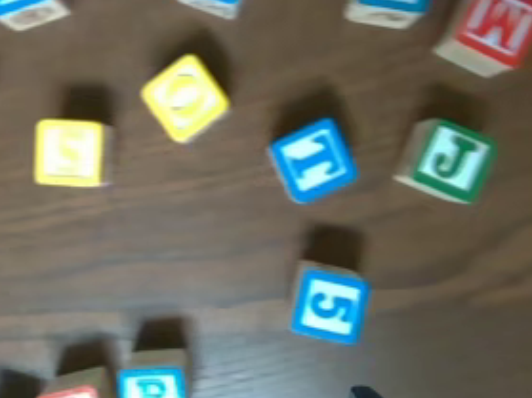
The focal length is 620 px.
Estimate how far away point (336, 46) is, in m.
0.303
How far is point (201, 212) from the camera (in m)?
0.316
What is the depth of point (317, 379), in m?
0.317
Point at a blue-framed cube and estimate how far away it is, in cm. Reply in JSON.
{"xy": [313, 160], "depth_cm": 27.9}
